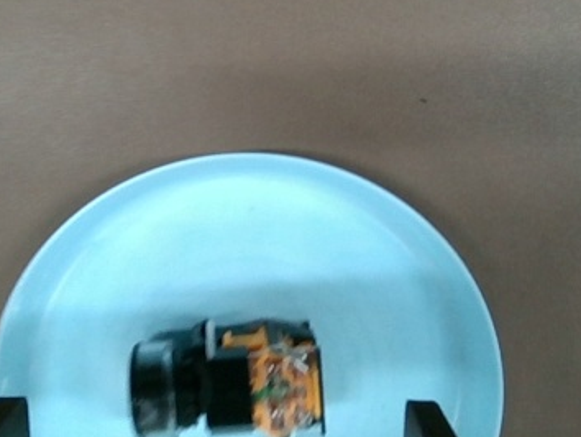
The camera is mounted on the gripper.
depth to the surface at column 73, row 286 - 9 in
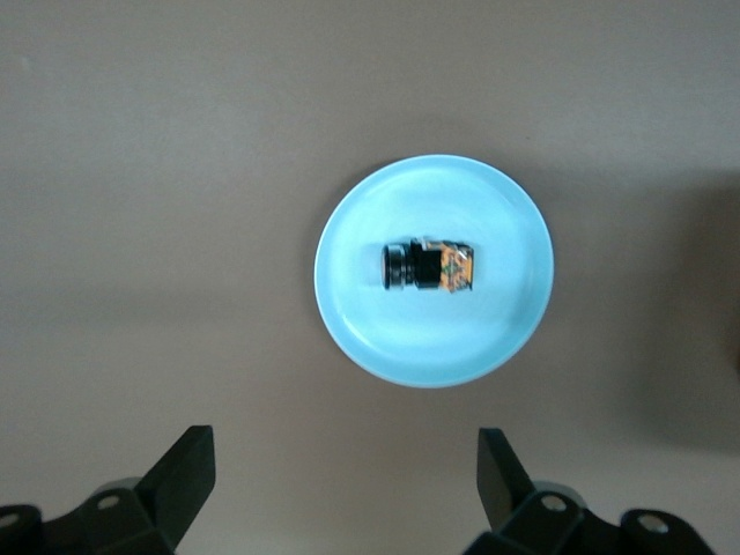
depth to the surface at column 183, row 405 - 15 in
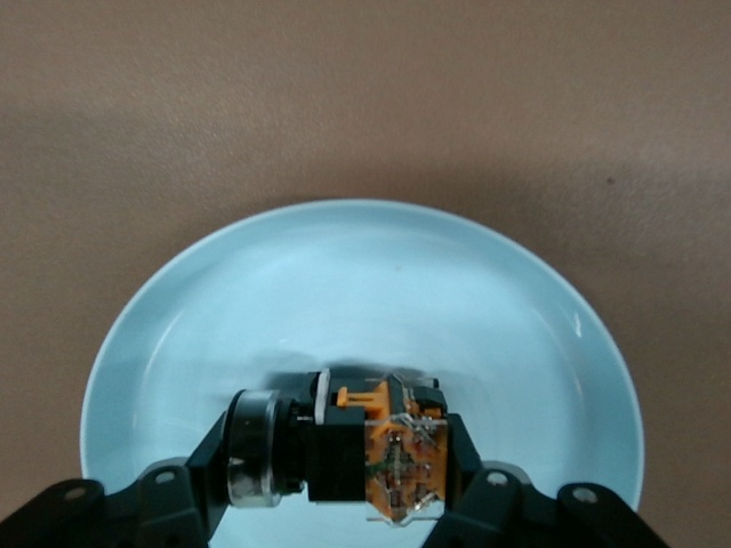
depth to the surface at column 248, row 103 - 6 in
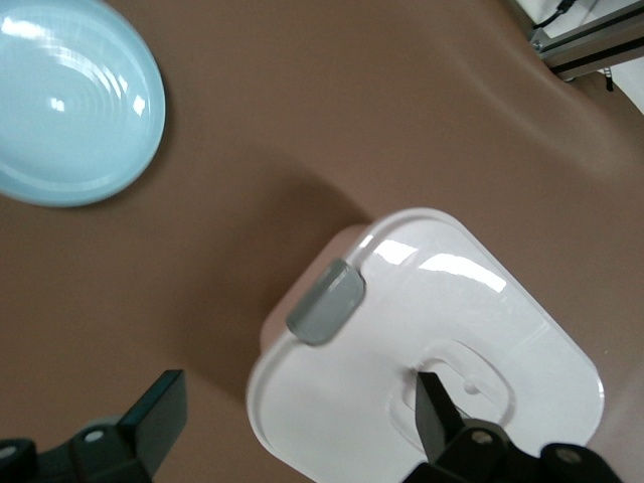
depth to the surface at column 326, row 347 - 12 in
